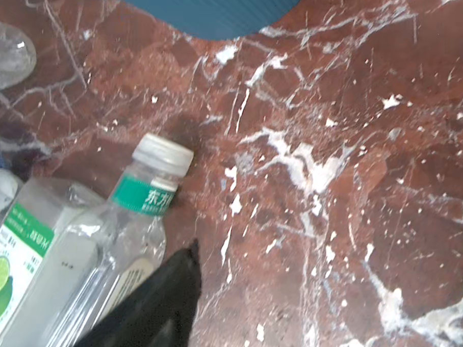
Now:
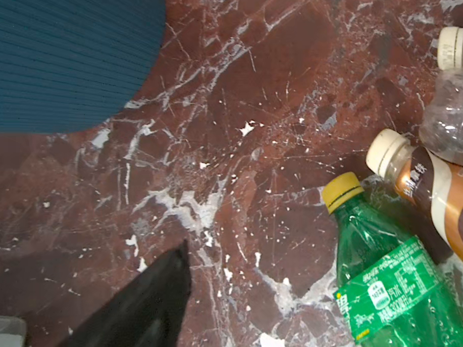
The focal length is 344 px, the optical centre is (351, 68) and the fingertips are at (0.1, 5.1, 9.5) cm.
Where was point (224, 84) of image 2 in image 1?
[375, 45]
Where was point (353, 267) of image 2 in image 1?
out of view
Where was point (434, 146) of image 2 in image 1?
out of view
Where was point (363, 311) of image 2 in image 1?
out of view
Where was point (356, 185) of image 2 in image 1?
out of view
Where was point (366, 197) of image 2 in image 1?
out of view
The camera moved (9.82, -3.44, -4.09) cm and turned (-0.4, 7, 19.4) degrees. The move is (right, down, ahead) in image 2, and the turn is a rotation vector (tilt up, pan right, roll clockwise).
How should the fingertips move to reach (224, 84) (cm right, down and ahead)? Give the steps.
Same point in image 1: (375, 45)
Lens distortion: small
With the camera's turn undone = (375, 45) rotated by (0.4, -7, -19.4) degrees = (324, 43)
Disparity in x = 324 − 224 = 100 px
Pixels from centre = 324 − 351 = -27 px
Depth = (focal length × move right − pixels from centre × move ahead) / disparity = (344 × 9.82 − (-27) × (-4.09)) / 100 = (3378.08 − 110.43) / 100 = 3267.65 / 100 = 32.7 cm
Right of the camera = (x − centre x) × depth / focal length = (224 − 351) × 32.7 / 344 = -12.1 cm
Down from the camera = (y − centre y) × depth / focal length = (84 − 68) × 32.7 / 344 = 1.5 cm
From the fingertips = (right, down, depth) − fingertips = (-12.1, 1.5, 32.7) − (0.1, 5.1, 9.5) = (-12.2, -3.6, 23.2) cm
Would the fingertips close on that exact spot? no
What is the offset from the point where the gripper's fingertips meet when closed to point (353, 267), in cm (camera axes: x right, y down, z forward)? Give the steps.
Same point in image 1: out of view, so can't triangulate
Depth by eye ≈ 23.8 cm
Right of the camera ≈ 0.1 cm
Down from the camera ≈ 12.9 cm
From the fingertips = (right, down, depth) − fingertips = (0.1, 12.9, 23.8) − (0.1, 5.1, 9.5) = (0.0, 7.8, 14.3) cm
Would the fingertips close on that exact spot? no
